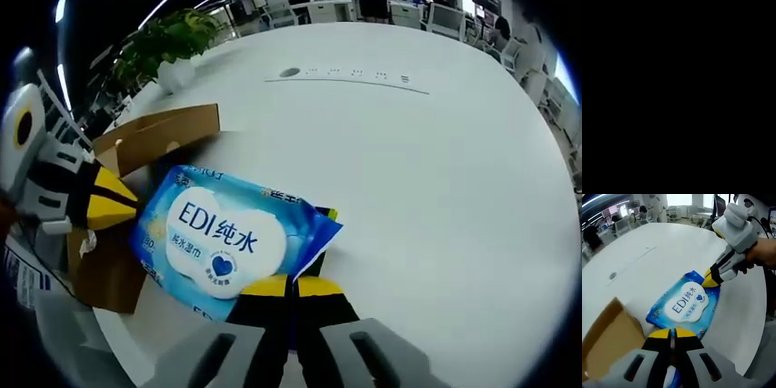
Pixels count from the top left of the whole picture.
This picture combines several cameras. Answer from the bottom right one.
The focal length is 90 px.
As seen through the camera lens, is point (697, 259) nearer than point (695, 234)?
Yes

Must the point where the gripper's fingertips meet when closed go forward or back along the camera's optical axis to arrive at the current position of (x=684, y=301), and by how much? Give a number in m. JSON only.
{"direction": "forward", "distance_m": 0.054}

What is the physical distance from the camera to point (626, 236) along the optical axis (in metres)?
0.55

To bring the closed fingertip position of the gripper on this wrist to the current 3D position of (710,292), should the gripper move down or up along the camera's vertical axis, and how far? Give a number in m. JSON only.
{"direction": "up", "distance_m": 0.045}

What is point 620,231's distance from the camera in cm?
144.9

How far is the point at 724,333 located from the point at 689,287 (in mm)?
148

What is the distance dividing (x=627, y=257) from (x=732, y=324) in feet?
1.62

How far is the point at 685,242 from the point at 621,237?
690 mm

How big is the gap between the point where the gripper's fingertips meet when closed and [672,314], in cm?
3.9

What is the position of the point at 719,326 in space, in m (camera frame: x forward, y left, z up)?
(0.182, -0.103, -0.088)

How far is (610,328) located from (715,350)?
0.28m

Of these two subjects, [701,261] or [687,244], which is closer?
[701,261]

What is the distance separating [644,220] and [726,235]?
3088 mm

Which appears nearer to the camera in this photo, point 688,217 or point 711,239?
point 711,239

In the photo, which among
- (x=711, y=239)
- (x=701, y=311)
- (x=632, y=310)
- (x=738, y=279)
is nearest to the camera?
(x=701, y=311)

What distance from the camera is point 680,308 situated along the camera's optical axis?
6.70 inches

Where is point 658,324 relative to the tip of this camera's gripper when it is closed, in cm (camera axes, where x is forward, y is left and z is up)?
(2.8, 2.7, -1.5)

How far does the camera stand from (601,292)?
238mm

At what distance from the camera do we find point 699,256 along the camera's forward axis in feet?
1.05

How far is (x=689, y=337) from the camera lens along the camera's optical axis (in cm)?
7.7

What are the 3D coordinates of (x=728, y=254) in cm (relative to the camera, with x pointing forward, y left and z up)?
(15.8, -11.4, 8.1)

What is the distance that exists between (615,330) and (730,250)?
13.46 inches

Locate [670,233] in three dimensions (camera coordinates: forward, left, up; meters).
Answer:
(0.460, 0.047, 0.368)

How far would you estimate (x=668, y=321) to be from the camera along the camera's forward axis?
156 millimetres

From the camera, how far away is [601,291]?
0.24 m

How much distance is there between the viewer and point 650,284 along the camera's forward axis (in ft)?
0.82

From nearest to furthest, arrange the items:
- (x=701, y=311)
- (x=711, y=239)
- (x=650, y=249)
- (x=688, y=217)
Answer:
(x=701, y=311)
(x=650, y=249)
(x=711, y=239)
(x=688, y=217)
